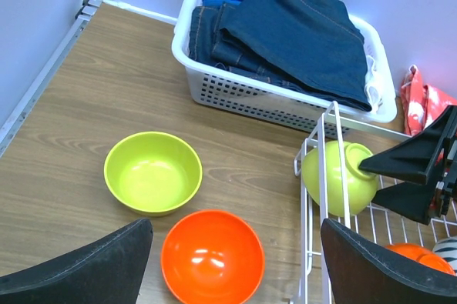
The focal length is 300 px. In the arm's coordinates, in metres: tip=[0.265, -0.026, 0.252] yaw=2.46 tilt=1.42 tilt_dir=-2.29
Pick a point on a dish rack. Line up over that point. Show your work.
Dish rack: pixel (374, 222)
Spot straight below the gripper: (191, 299)
Offset right in the picture ≈ 0.280 m
Offset up in the picture ≈ 0.141 m
Picture right, in the arm's axes = (cos(yaw), sin(yaw)) = (cos(2.46), sin(2.46)) = (-0.777, 0.630)
Picture up, in the arm's axes = (-sin(yaw), cos(yaw)) = (-0.630, -0.777)
Move = offset right · picture right + offset up · picture up = 0.280 · (-0.777, 0.630) + 0.141 · (-0.630, -0.777) = (-0.306, 0.067) m
Target = tip + move = (0.265, -0.026) + (-0.306, 0.067) = (-0.041, 0.041) m
Distance to move = √((-0.306)² + 0.067²) = 0.313 m
Lined up to begin with (within 0.02 m)? 0.313 ≥ 0.02, so no
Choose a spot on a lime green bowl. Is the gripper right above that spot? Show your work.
Lime green bowl: pixel (152, 169)
Spot straight below the gripper: (191, 299)
Offset right in the picture ≈ -0.065 m
Offset up in the picture ≈ 0.167 m
Picture right, in the arm's axes = (cos(yaw), sin(yaw)) = (cos(2.46), sin(2.46)) = (-0.777, 0.630)
Picture up, in the arm's axes = (-sin(yaw), cos(yaw)) = (-0.630, -0.777)
Move = offset right · picture right + offset up · picture up = -0.065 · (-0.777, 0.630) + 0.167 · (-0.630, -0.777) = (-0.055, -0.171) m
Target = tip + move = (0.265, -0.026) + (-0.055, -0.171) = (0.210, -0.197) m
Distance to move = √((-0.055)² + (-0.171)²) = 0.180 m
Lined up (within 0.02 m)? 0.180 ≥ 0.02, so no
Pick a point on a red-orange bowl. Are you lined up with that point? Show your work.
Red-orange bowl: pixel (213, 259)
Spot straight below the gripper: (191, 299)
Offset right in the picture ≈ 0.022 m
Offset up in the picture ≈ 0.052 m
Picture right, in the arm's axes = (cos(yaw), sin(yaw)) = (cos(2.46), sin(2.46)) = (-0.777, 0.630)
Picture up, in the arm's axes = (-sin(yaw), cos(yaw)) = (-0.630, -0.777)
Move = offset right · picture right + offset up · picture up = 0.022 · (-0.777, 0.630) + 0.052 · (-0.630, -0.777) = (-0.050, -0.027) m
Target = tip + move = (0.265, -0.026) + (-0.050, -0.027) = (0.215, -0.053) m
Distance to move = √((-0.050)² + (-0.027)²) = 0.057 m
Lined up (within 0.02 m)? 0.057 ≥ 0.02, so no
